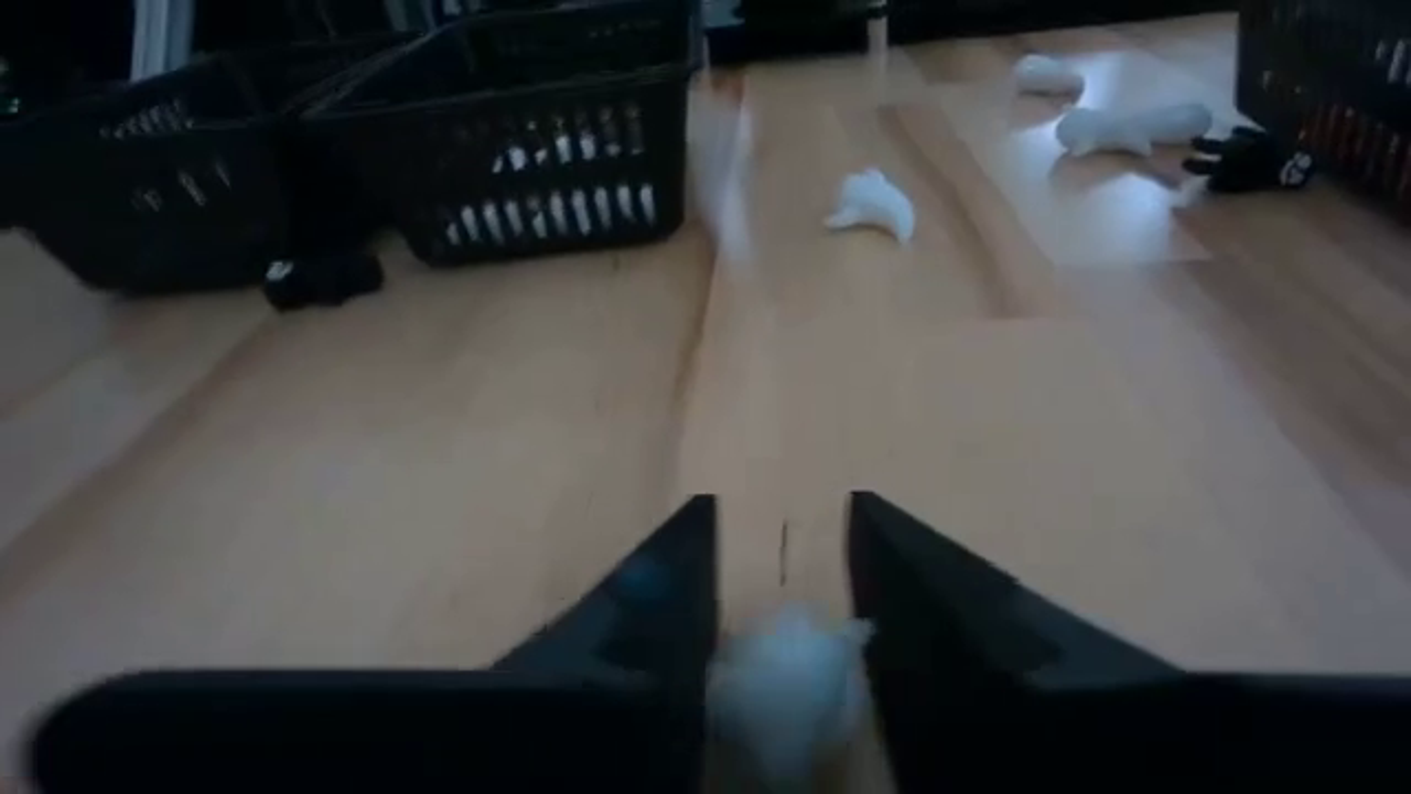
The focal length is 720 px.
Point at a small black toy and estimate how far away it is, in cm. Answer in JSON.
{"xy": [1251, 164], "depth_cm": 20.8}
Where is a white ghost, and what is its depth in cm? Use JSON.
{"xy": [874, 206], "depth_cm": 21.7}
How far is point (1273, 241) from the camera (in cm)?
17.7
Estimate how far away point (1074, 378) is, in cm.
14.6
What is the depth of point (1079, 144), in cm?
24.4
